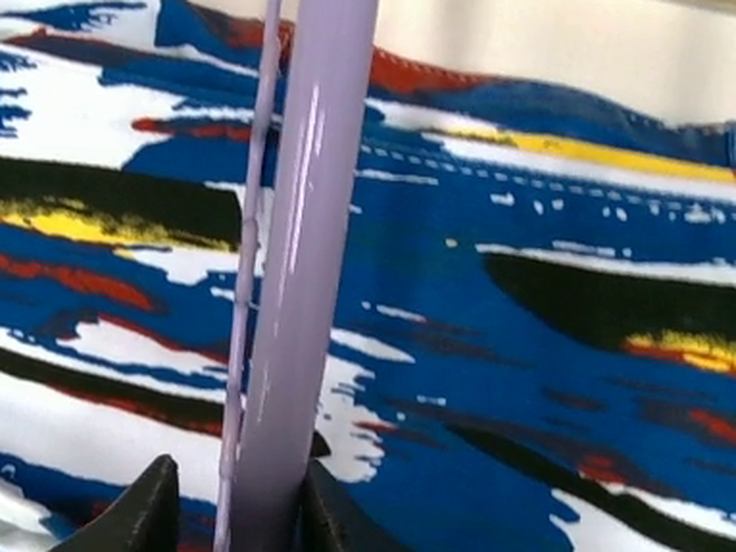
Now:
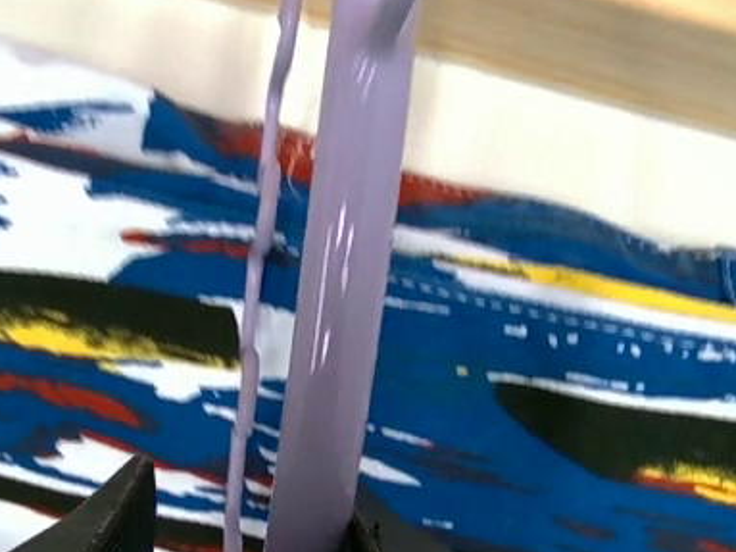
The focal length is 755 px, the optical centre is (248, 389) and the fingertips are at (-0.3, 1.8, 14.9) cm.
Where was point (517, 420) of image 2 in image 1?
[506, 292]
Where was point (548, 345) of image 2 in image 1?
[534, 212]
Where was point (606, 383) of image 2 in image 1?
[592, 250]
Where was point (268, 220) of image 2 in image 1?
[266, 99]
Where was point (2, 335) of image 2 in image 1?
[26, 224]
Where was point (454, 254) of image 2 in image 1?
[445, 128]
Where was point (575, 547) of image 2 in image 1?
[565, 420]
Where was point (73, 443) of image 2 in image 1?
[91, 325]
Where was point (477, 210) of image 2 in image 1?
[479, 93]
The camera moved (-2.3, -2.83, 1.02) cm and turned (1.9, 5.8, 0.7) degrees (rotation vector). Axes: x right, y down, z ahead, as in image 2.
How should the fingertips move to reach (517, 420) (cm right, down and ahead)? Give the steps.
In image 1: (506, 292)
Lens distortion: small
Without the rotation = (506, 292) rotated by (-1.9, -5.8, -0.7) degrees = (421, 317)
Parallax in y = 317 − 420 = -103 px
Pixels from centre = 317 − 389 = -72 px
Depth = (focal length × move down − pixels from centre × move ahead) ÷ parallax = (755 × (-2.83) − (-72) × 1.02) ÷ (-103) = (-2136.65 − (-73.44)) ÷ (-103) = -2063.21 ÷ (-103) = 20.0 cm
Right of the camera = (x − centre x) × depth ÷ focal length = (517 − 248) × 20.0 ÷ 755 = 7.1 cm
Down from the camera = (y − centre y) × depth ÷ focal length = (420 − 389) × 20.0 ÷ 755 = 0.8 cm
From the fingertips = (right, down, depth) − fingertips = (7.1, 0.8, 20.0) − (-0.3, 1.8, 14.9) = (7.4, -1.0, 5.1) cm
Between the fingers? no
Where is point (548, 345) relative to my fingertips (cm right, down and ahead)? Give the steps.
In image 1: (534, 212)
Lens distortion: small
Without the rotation = (534, 212) rotated by (-1.9, -5.8, -0.7) degrees = (446, 241)
Parallax in y = 241 − 345 = -104 px
Pixels from centre = 241 − 389 = -148 px
Depth = (focal length × move down − pixels from centre × move ahead) ÷ parallax = (755 × (-2.83) − (-148) × 1.02) ÷ (-104) = (-2136.65 − (-150.96)) ÷ (-104) = -1985.69 ÷ (-104) = 19.1 cm
Right of the camera = (x − centre x) × depth ÷ focal length = (548 − 248) × 19.1 ÷ 755 = 7.6 cm
Down from the camera = (y − centre y) × depth ÷ focal length = (345 − 389) × 19.1 ÷ 755 = -1.1 cm
From the fingertips = (right, down, depth) − fingertips = (7.6, -1.1, 19.1) − (-0.3, 1.8, 14.9) = (7.9, -2.9, 4.2) cm
Between the fingers? no
